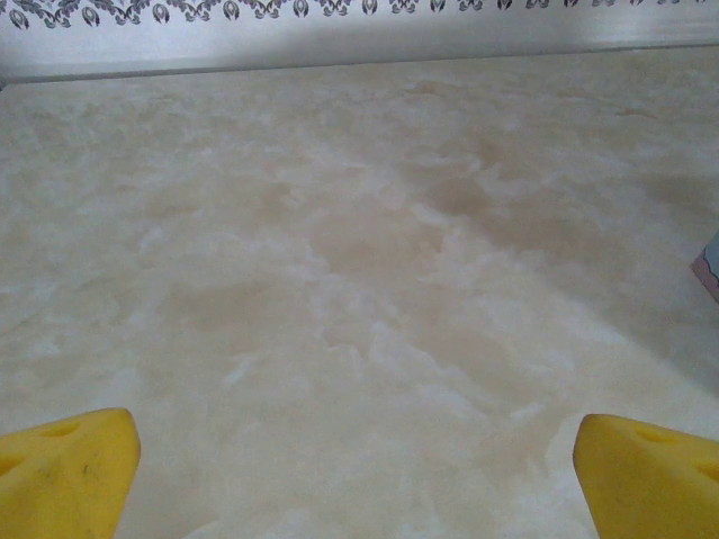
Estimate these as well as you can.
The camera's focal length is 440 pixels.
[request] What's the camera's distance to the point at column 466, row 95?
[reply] 35.7 cm
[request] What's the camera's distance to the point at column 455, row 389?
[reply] 18.0 cm
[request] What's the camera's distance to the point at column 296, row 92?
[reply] 36.2 cm
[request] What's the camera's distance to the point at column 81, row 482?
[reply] 7.6 cm
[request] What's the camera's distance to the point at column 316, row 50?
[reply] 40.7 cm
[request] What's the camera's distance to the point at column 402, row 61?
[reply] 40.3 cm
